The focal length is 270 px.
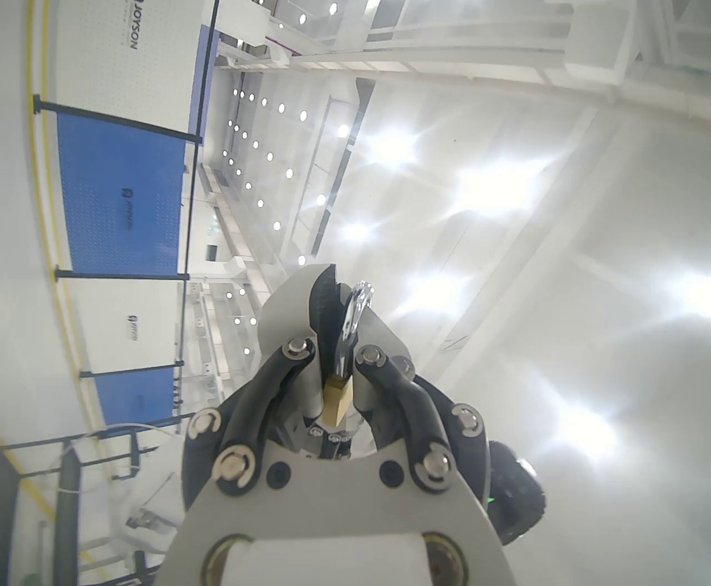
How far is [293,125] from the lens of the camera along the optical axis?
784.4cm

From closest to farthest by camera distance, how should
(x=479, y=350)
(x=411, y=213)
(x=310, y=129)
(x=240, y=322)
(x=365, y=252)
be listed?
(x=479, y=350) < (x=411, y=213) < (x=365, y=252) < (x=310, y=129) < (x=240, y=322)

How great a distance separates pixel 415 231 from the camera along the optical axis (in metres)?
5.288

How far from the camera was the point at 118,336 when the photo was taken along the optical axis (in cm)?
308.7

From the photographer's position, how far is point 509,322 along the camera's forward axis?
148.68 inches

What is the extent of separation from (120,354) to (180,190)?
2311 millimetres

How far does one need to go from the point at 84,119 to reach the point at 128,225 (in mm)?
923

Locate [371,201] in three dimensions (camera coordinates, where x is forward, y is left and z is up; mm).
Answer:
(6050, -598, 2085)

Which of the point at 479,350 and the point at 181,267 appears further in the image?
the point at 479,350

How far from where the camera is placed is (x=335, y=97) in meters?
6.724

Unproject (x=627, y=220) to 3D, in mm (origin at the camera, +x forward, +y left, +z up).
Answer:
(2718, -3140, 810)

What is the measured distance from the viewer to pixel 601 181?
2.883 meters

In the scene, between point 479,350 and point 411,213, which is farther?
point 411,213

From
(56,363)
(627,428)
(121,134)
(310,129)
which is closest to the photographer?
(121,134)

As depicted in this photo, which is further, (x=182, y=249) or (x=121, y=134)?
(x=182, y=249)

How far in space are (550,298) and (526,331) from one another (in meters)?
0.535

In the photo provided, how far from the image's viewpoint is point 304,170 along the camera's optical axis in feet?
25.020

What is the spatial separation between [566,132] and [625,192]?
124.0cm

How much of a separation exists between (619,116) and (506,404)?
405.1cm

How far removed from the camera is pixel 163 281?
2924 mm

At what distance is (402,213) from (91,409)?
6117mm

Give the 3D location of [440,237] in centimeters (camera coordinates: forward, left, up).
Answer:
(492.0, -176.7, 102.8)

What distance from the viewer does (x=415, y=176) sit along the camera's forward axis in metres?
5.232
